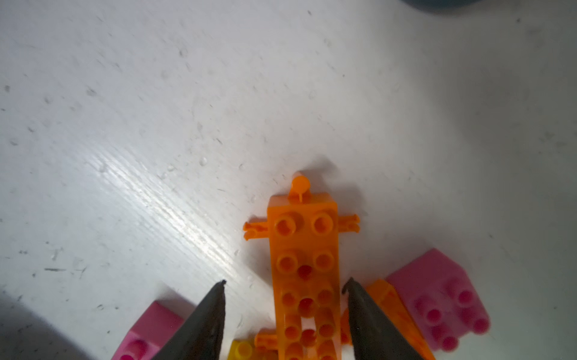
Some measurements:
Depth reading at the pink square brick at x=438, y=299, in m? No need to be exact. 0.10 metres.
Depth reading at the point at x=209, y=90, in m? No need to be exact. 0.10 metres.
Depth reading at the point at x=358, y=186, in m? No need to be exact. 0.11 metres.
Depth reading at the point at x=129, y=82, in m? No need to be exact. 0.10 metres.
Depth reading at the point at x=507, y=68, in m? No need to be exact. 0.10 metres.
